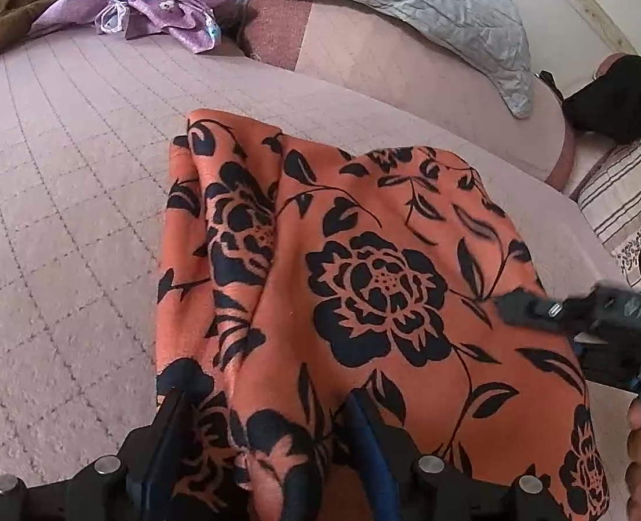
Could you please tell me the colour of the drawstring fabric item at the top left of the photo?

Light purple

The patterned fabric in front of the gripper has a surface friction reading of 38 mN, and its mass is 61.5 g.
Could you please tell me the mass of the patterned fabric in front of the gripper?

61.5 g

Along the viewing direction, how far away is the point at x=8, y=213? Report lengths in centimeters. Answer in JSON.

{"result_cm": 15.5}

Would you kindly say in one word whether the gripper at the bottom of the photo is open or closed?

Open

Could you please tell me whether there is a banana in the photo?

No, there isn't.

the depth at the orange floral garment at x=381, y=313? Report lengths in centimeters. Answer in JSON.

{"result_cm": 14.3}

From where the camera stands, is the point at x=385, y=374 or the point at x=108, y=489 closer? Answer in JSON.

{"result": "point at x=108, y=489"}

